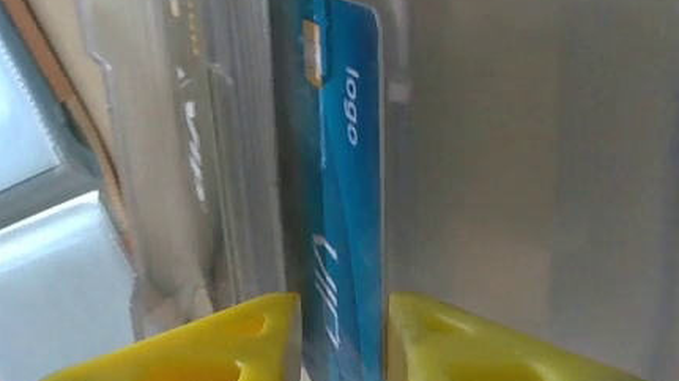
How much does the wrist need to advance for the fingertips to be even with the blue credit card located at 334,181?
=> I'd say 2.2 cm.
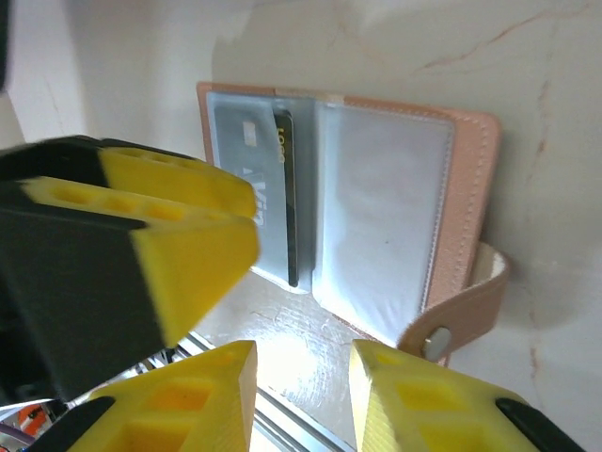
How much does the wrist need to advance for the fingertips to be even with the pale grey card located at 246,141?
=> I'd say 10.5 cm.
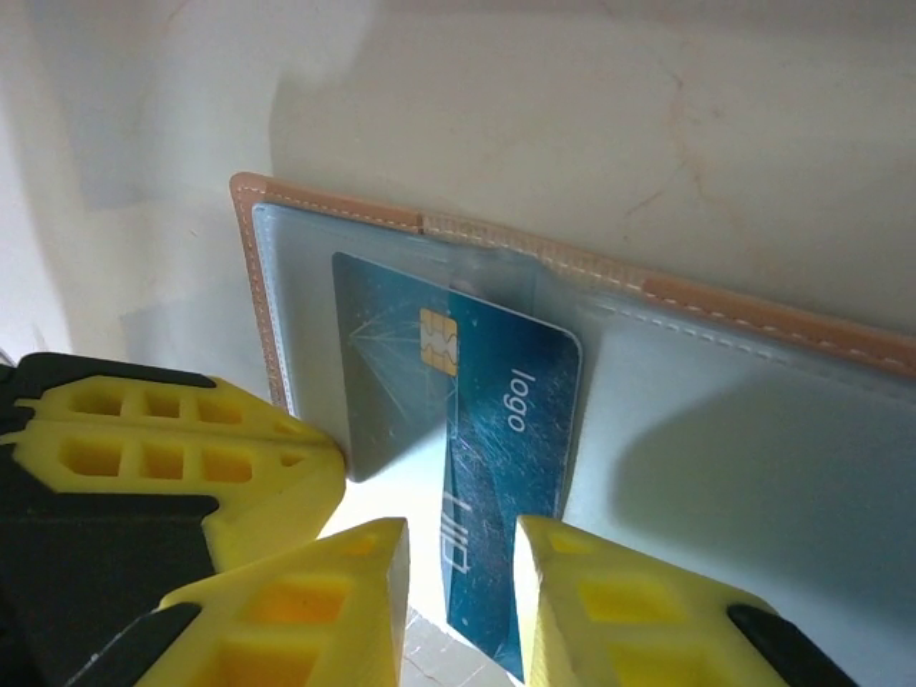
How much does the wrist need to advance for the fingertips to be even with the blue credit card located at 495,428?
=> I'd say 1.7 cm.
